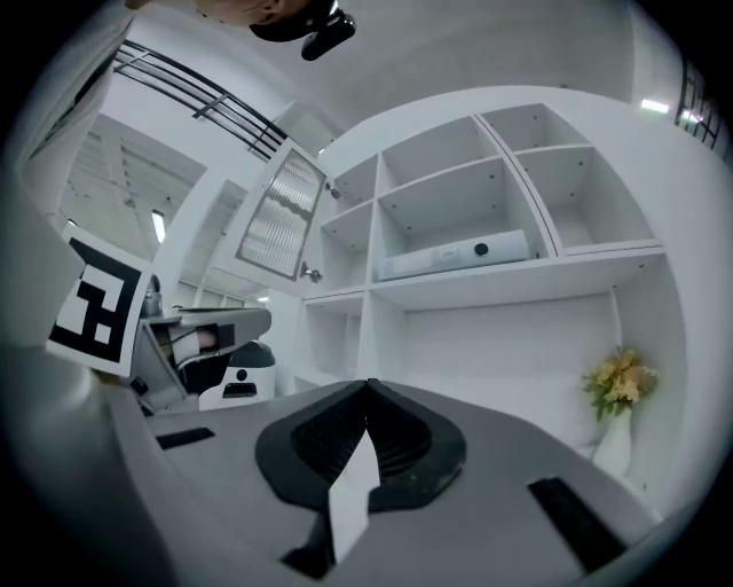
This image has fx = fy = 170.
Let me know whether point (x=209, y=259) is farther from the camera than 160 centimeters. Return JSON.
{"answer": true}
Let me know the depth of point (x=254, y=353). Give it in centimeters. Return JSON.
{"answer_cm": 73.0}
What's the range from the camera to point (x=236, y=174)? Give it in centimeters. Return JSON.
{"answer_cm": 122.7}
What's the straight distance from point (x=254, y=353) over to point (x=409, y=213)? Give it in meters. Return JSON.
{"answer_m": 0.908}
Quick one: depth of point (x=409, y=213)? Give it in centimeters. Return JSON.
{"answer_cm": 56.8}
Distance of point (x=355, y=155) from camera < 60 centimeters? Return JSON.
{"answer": false}
